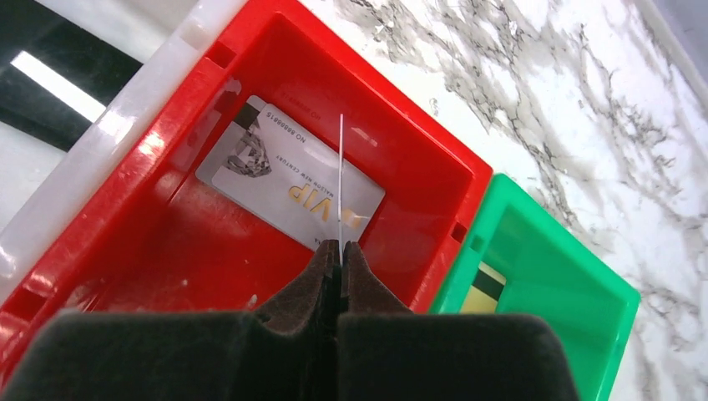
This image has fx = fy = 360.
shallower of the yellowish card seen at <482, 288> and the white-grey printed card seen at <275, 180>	The white-grey printed card.
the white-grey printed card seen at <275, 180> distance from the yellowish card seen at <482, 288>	159 millimeters.
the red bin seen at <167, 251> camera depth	174 millimeters.
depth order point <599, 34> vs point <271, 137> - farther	Point <599, 34>.
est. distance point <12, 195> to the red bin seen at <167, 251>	65 millimeters.
